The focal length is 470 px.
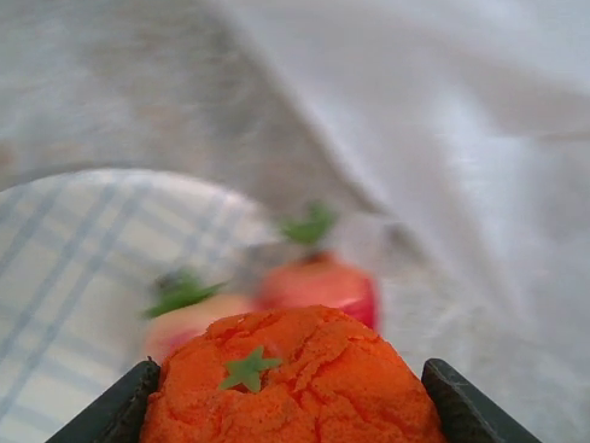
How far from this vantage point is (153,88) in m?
0.265

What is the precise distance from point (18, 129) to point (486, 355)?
31.3cm

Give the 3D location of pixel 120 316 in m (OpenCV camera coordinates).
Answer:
(-0.081, 0.044, 0.217)

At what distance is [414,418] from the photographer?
0.078 metres

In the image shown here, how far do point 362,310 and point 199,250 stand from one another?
88mm

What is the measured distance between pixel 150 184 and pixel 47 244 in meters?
0.055

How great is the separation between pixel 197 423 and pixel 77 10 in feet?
0.843

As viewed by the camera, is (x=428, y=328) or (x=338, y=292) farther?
(x=428, y=328)

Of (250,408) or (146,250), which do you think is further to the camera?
(146,250)

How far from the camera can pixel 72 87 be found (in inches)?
9.56

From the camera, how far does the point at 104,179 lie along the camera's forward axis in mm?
227

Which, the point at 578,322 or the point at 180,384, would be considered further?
the point at 578,322

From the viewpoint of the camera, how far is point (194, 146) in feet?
0.873

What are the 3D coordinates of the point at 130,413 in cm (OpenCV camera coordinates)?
(-2.6, 3.1, 7.5)

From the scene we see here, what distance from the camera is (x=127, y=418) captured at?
7.3cm

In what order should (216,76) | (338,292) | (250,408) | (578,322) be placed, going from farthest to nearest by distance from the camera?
(578,322)
(216,76)
(338,292)
(250,408)

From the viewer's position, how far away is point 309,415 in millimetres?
76

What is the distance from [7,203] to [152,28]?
0.135 m

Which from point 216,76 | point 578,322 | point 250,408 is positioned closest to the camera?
point 250,408

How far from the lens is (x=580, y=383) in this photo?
36.0 centimetres

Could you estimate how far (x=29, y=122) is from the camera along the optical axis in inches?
8.96

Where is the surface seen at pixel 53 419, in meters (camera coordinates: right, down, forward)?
(-0.101, 0.082, 0.193)

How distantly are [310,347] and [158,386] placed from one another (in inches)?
1.21
